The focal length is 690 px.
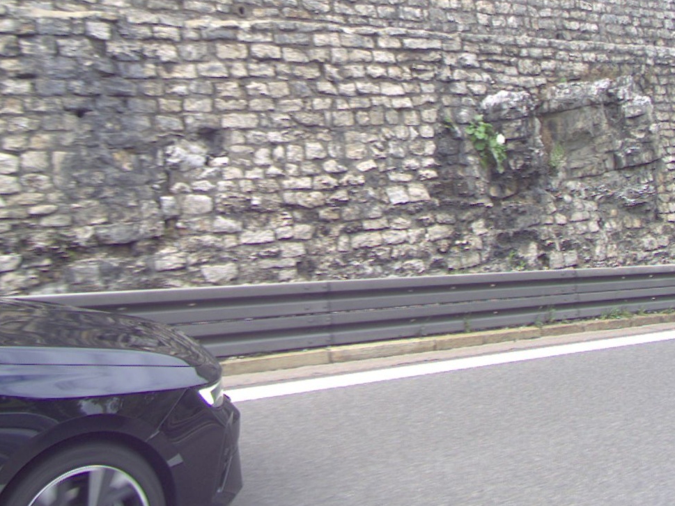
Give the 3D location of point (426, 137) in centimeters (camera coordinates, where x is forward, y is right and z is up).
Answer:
(903, 114, 145)

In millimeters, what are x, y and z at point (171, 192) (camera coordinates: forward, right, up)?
(6724, -1674, 580)

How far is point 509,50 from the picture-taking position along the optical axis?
10.2 meters

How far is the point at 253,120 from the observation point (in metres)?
7.44

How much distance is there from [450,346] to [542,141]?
4.41m

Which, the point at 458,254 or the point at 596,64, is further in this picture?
the point at 596,64

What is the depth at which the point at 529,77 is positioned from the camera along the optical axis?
10.5 meters

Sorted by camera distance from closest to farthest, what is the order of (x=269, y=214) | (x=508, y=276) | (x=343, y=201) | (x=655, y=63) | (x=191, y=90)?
(x=191, y=90), (x=269, y=214), (x=343, y=201), (x=508, y=276), (x=655, y=63)

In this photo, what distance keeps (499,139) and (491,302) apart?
95.5 inches

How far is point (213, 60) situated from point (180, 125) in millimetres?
835

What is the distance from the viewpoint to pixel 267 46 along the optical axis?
7708 mm

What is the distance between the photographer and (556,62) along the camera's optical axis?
35.9ft

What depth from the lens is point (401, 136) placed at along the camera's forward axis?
28.8 ft

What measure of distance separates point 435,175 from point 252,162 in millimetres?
2657

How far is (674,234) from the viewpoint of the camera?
12.1 meters

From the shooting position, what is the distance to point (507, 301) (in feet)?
28.6

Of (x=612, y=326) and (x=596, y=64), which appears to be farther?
(x=596, y=64)

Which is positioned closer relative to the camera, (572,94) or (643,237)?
(572,94)

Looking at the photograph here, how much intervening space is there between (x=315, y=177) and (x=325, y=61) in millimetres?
1452

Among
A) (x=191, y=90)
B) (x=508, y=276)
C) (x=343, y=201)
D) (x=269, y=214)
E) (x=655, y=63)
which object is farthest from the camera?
(x=655, y=63)

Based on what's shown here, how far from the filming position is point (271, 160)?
749 cm

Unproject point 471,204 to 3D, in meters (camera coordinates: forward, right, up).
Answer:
(9.34, 1.75, 0.63)

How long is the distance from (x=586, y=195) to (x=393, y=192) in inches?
157
